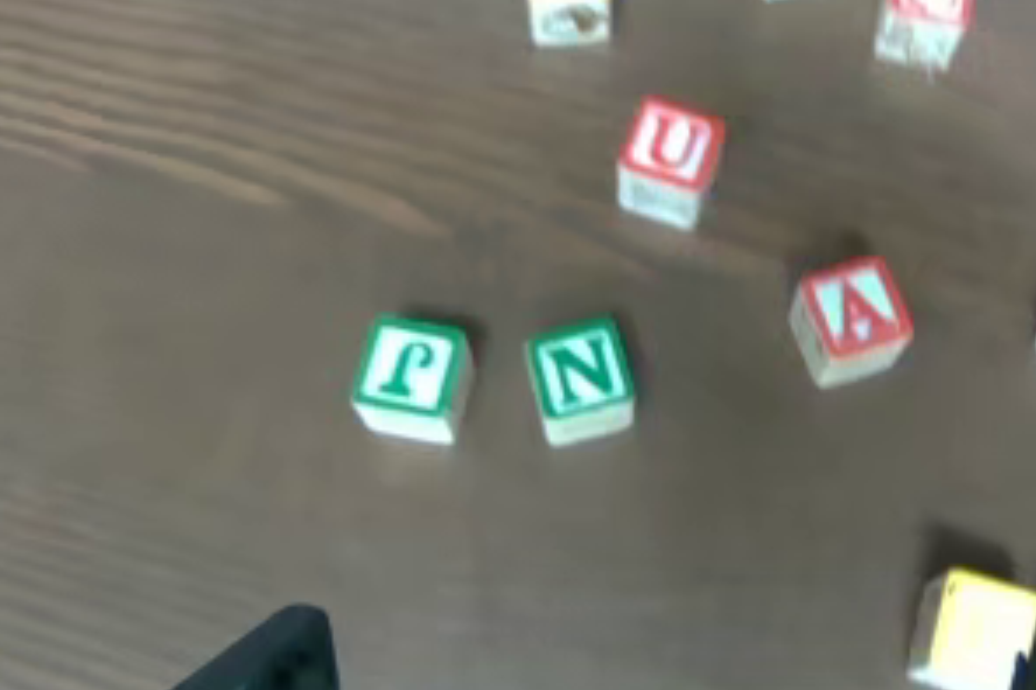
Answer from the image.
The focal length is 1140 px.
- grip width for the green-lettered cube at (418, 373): 34mm
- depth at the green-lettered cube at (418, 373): 355mm
